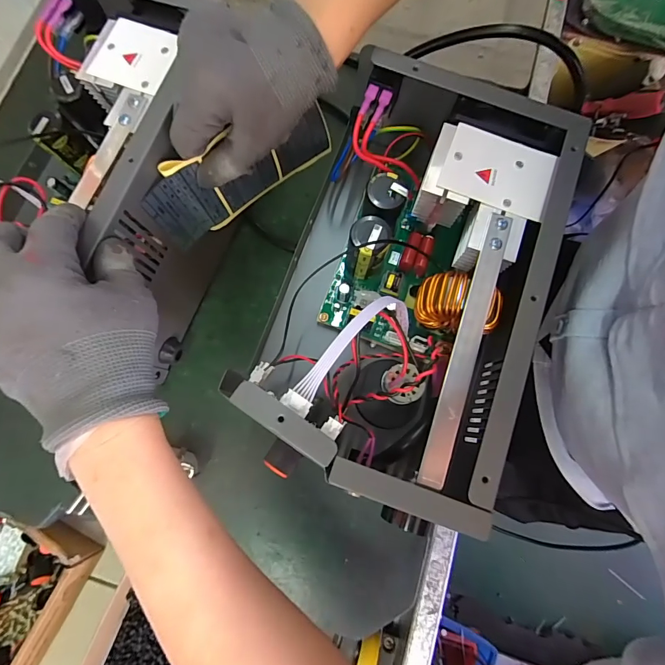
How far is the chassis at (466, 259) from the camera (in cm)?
27.7
